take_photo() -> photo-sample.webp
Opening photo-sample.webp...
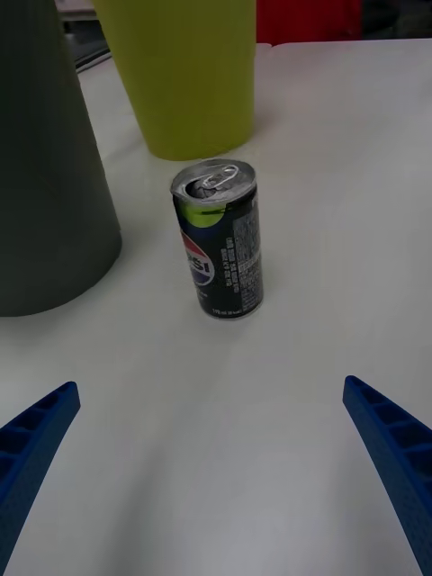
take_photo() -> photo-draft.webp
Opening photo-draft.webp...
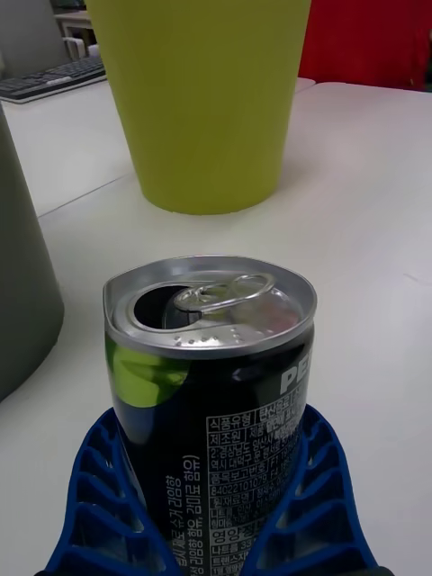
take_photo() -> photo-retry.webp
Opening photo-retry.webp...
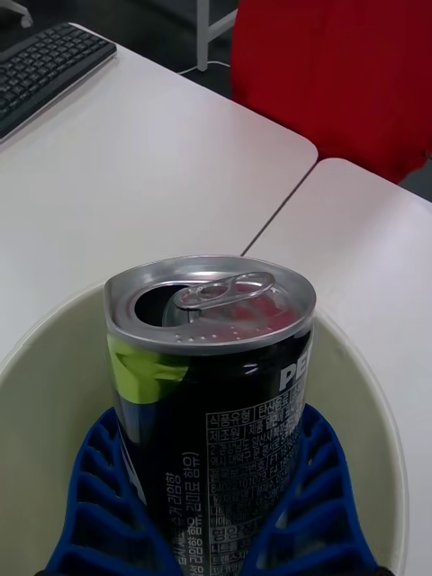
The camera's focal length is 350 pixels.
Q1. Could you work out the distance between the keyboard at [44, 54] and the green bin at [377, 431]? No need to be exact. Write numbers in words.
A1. Seventy-seven centimetres

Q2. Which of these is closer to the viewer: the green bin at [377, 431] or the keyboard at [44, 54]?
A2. The green bin

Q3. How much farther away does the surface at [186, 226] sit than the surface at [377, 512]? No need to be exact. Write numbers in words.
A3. Thirty-four centimetres

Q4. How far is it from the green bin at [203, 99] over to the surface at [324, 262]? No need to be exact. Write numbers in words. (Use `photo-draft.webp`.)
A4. Sixteen centimetres

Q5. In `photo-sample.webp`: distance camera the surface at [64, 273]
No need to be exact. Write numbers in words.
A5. Twenty-nine centimetres

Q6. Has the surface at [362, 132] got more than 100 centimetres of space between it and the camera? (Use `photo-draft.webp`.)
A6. No

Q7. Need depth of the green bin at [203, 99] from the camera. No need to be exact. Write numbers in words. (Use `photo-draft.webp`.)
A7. Twenty-eight centimetres

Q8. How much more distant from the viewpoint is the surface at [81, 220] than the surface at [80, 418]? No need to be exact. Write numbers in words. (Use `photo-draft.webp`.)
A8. Seventeen centimetres

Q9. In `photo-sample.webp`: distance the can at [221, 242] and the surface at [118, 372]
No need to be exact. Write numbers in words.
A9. Twelve centimetres

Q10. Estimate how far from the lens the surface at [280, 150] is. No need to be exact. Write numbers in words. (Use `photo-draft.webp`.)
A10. Thirty-six centimetres

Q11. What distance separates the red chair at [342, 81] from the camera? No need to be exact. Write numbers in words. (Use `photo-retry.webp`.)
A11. Fifty-one centimetres

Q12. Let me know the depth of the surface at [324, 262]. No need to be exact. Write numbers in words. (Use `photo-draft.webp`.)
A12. Twenty-nine centimetres

